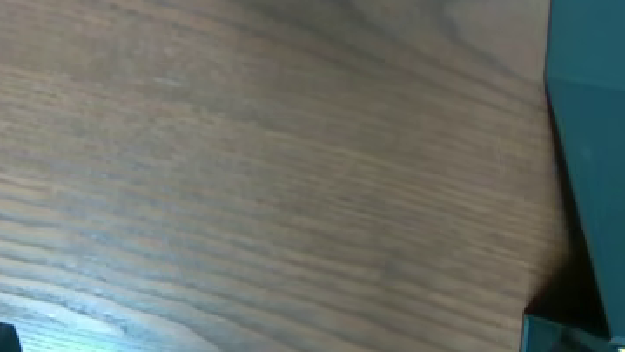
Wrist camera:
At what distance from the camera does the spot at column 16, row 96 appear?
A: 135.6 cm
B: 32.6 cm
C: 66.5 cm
B
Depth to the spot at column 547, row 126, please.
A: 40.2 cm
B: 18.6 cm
A
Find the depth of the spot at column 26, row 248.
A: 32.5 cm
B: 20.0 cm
A
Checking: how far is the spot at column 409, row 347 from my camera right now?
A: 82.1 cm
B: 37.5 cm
B
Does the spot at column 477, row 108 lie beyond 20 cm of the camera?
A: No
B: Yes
B
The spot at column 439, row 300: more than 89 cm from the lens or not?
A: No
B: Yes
A
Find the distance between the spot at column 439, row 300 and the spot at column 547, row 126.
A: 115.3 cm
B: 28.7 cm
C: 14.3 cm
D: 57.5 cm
C
